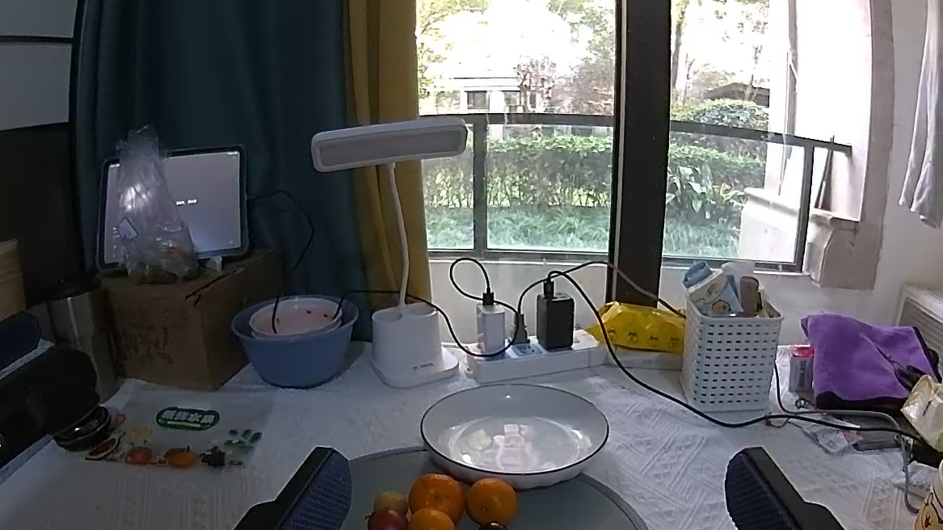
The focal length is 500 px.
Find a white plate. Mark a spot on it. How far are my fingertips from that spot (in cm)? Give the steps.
Where the fingertips would meet: at (539, 448), depth ~ 12.9 cm
White plate: at (532, 436), depth ~ 48.6 cm
Forward = object depth - fingertip depth = 48.6 - 12.9 = 35.7 cm
Right of the fingertips ~ -0.4 cm
Down from the fingertips ~ 8.9 cm
Straight-line distance = sqrt(forward**2 + right**2 + down**2) = sqrt(35.7**2 + (-0.4)**2 + 8.9**2) = 36.8 cm
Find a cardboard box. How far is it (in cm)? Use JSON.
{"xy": [172, 334], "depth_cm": 49.2}
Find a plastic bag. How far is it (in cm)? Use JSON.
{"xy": [154, 239], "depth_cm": 50.2}
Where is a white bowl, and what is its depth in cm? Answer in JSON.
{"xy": [302, 316], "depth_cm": 61.6}
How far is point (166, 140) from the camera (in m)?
0.586
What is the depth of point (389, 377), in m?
0.590
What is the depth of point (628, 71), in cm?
62.3
